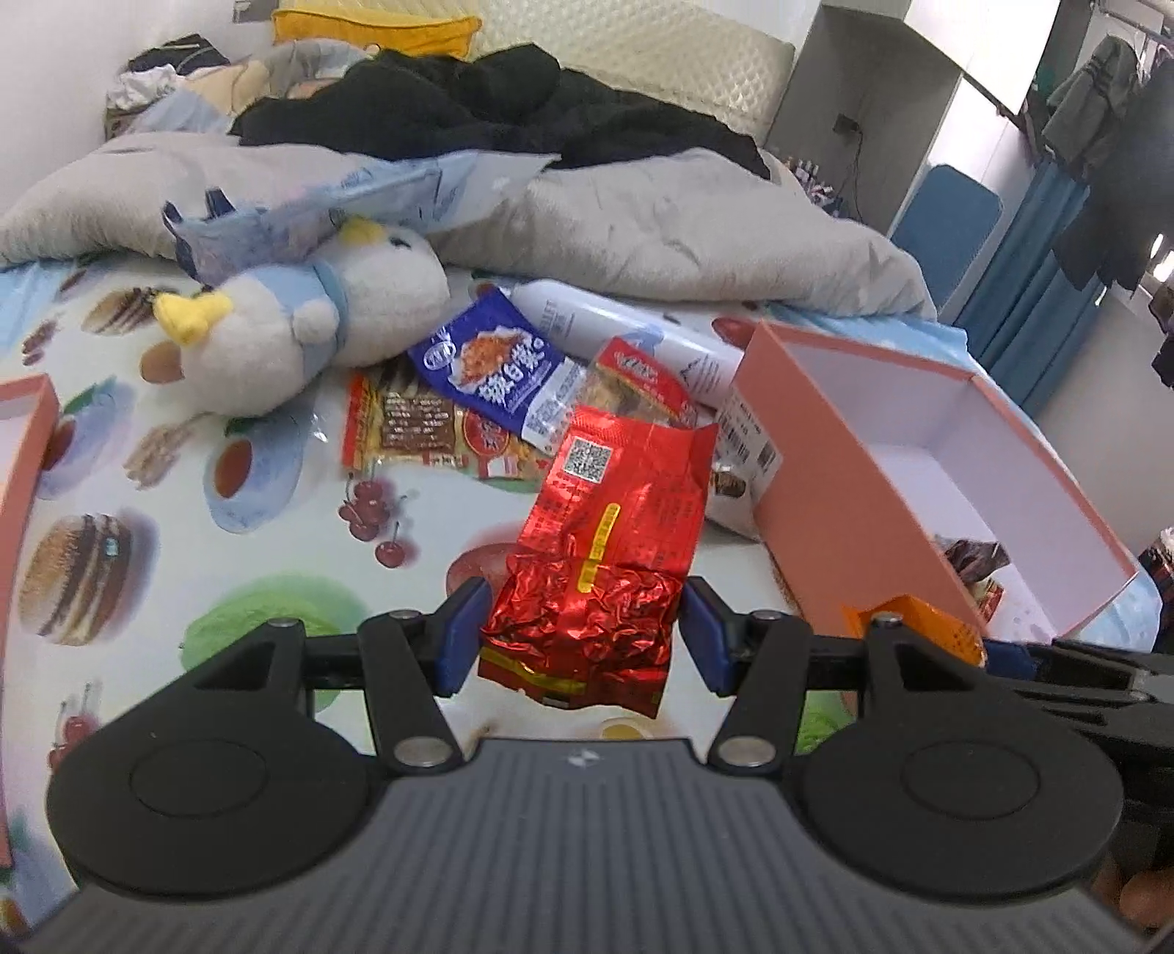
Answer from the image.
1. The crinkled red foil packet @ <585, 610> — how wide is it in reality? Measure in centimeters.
~4.9 cm.
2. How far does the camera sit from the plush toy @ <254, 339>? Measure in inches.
~11.3 in.
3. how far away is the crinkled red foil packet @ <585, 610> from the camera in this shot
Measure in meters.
~0.143 m.
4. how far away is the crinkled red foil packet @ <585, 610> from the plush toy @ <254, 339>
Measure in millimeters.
~275 mm.
